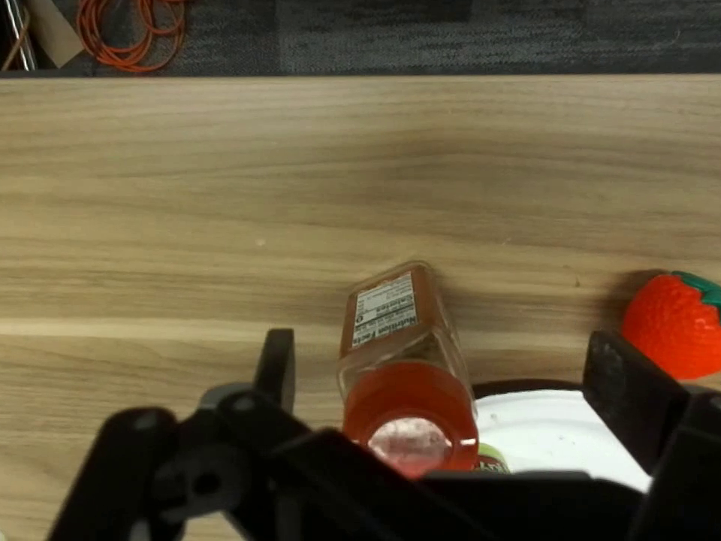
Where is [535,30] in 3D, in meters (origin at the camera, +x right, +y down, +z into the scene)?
(0.375, -0.516, 1.204)

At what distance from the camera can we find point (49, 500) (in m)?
0.331

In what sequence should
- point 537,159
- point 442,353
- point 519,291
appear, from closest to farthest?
point 442,353
point 537,159
point 519,291

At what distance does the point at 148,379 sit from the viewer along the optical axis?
297 millimetres

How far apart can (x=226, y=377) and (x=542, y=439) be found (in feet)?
0.563

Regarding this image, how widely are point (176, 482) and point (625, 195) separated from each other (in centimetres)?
22.3

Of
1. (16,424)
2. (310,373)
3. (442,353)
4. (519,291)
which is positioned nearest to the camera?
(442,353)

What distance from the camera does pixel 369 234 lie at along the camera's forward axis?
0.859 feet

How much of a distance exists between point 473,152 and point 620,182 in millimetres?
66

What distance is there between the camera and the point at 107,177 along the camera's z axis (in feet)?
0.847

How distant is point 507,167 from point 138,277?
0.186 metres

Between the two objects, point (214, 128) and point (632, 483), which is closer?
point (214, 128)

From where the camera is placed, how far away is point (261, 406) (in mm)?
113

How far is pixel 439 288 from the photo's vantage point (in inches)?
10.55

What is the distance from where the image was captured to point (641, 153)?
0.798 feet

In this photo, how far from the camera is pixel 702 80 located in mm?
232

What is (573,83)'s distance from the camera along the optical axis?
0.234 m

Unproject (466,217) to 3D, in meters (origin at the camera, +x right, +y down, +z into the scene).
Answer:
(0.049, -0.024, 0.257)

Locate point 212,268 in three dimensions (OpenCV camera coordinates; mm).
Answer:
(-74, -1, 272)

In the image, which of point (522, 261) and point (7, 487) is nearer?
point (522, 261)

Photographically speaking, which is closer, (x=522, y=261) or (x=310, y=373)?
(x=522, y=261)

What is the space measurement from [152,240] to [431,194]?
0.137 meters

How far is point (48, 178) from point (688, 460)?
274 millimetres
